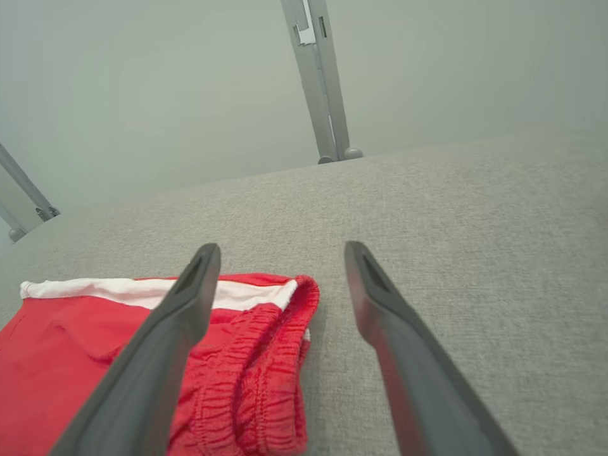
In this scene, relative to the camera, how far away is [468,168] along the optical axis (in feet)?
1.006

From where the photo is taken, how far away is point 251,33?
0.542m

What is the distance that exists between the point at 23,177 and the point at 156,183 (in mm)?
474

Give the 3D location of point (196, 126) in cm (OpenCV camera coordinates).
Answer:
(-24.1, -22.7, 67.7)

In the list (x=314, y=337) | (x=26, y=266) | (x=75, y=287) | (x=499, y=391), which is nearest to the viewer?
(x=499, y=391)

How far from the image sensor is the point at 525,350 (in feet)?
0.556

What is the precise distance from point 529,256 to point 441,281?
0.191 feet

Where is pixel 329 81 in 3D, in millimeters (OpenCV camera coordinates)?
(48, -278, 596)

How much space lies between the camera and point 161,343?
0.068 meters

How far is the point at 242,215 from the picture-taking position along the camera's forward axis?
0.334 m

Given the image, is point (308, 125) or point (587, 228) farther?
point (308, 125)

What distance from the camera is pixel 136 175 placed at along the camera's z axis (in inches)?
31.55

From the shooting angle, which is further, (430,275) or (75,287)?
(75,287)

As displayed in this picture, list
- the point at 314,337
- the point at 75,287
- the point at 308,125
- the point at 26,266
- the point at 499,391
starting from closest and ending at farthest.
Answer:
the point at 499,391, the point at 314,337, the point at 75,287, the point at 26,266, the point at 308,125

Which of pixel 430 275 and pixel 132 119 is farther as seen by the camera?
pixel 132 119

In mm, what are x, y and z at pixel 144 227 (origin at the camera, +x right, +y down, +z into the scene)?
(-200, -1, 372)

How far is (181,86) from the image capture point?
0.617 metres

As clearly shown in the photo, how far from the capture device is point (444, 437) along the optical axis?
0.058m

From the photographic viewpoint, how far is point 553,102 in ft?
1.859

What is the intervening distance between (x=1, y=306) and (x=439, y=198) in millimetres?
478

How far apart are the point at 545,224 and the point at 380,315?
0.690 feet

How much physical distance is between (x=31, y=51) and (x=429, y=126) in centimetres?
84.5

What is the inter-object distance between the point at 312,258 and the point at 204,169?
59.2 centimetres
